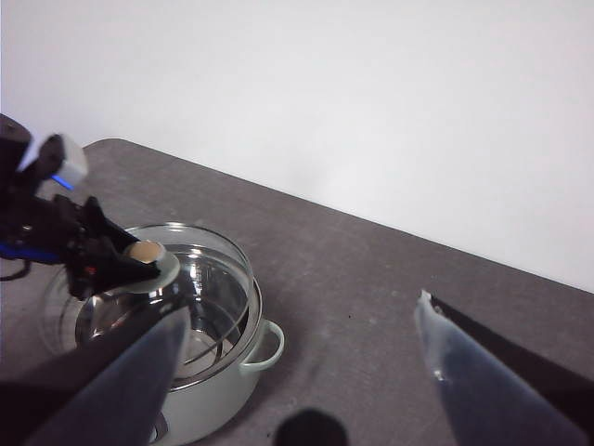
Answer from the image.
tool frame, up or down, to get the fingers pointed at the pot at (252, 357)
Down

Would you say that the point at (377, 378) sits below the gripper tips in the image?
Yes

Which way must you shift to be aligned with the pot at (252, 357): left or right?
Left

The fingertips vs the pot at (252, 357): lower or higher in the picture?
Higher

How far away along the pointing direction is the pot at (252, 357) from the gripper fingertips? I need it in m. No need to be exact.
0.29 m

